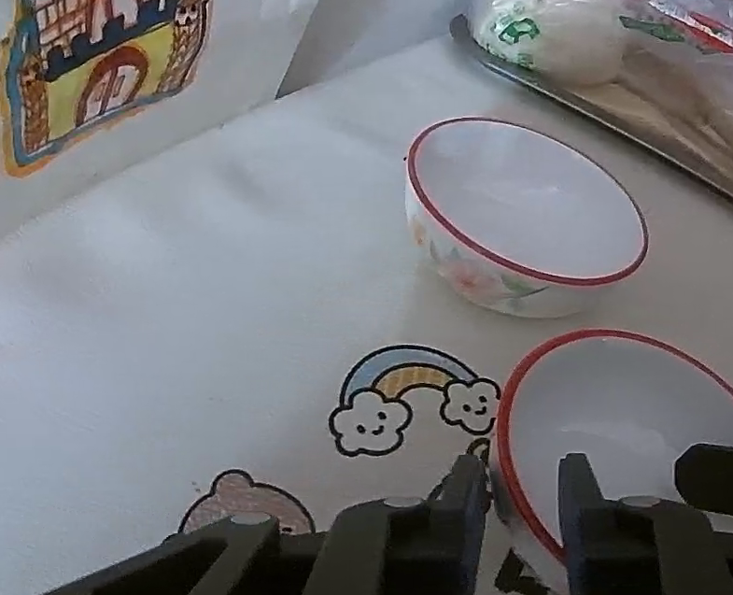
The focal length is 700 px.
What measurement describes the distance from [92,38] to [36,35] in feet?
0.071

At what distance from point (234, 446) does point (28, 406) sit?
6.0 cm

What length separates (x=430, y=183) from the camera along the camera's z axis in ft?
0.812

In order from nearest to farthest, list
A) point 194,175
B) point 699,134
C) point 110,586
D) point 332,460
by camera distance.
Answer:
point 110,586
point 332,460
point 194,175
point 699,134

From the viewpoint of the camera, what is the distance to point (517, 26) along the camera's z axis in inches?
13.12

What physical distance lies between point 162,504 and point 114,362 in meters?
0.046

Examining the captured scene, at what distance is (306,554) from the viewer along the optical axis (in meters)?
0.096

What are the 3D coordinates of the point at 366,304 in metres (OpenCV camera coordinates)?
(0.000, 0.002, 0.231)

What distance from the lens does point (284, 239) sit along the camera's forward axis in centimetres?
24.3

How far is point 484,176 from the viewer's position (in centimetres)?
26.6

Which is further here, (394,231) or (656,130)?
(656,130)

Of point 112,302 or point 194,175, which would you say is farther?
point 194,175

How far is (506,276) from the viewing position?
0.687 ft

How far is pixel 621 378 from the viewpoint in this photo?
18.1 centimetres

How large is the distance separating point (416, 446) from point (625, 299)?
119 mm

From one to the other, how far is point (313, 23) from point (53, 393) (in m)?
0.203

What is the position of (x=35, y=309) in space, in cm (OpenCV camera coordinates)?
(-10.3, 0.3, 19.7)

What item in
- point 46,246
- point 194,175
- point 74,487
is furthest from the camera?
point 194,175

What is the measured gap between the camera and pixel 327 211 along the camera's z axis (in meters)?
0.259

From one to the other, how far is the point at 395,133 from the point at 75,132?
0.145m

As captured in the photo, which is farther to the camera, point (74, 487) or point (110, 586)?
point (74, 487)

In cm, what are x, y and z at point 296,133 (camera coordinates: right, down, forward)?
(-3.1, -6.8, 28.7)

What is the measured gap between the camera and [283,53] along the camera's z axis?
0.935 ft
